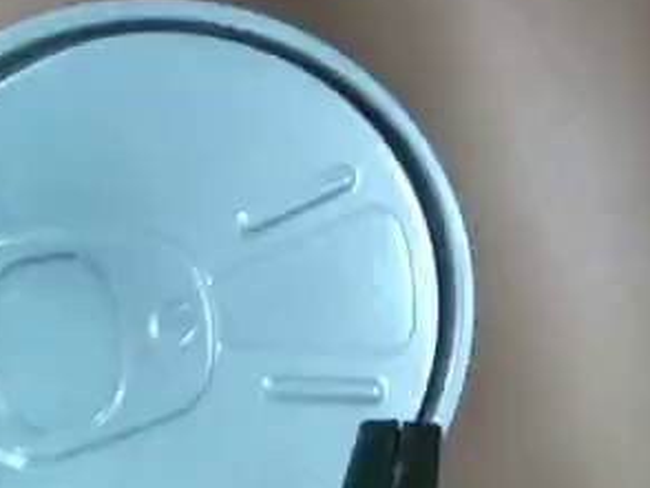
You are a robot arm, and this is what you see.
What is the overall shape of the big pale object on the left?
Round, like a disc
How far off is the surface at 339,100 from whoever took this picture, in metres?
0.240m.
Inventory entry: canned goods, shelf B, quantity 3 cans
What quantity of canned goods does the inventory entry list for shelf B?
The entry lists 3 cans.
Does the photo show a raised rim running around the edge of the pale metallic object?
Yes, a raised rim runs around its edge.
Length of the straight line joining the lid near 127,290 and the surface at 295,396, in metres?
0.053m.
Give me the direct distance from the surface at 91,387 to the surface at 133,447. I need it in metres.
0.019m.
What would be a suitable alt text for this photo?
Close-up of a pale, shiny can top with a pull tab, with dark gripper tips at the bottom edge.
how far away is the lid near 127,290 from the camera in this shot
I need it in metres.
0.226m.
